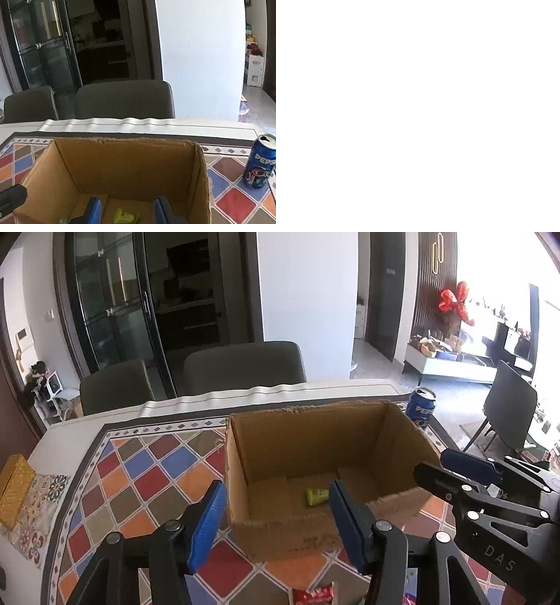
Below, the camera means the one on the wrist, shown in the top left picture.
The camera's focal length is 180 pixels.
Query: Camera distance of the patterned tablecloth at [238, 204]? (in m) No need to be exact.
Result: The depth is 0.29 m.
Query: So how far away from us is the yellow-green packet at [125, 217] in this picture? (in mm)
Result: I'd estimate 276 mm.
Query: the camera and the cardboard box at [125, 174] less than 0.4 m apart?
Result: yes
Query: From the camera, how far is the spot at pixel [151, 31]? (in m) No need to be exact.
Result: Estimated at 1.16 m.
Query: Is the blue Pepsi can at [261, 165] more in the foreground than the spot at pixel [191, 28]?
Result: yes
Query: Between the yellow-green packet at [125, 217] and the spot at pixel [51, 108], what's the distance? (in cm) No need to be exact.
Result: My estimate is 70 cm.
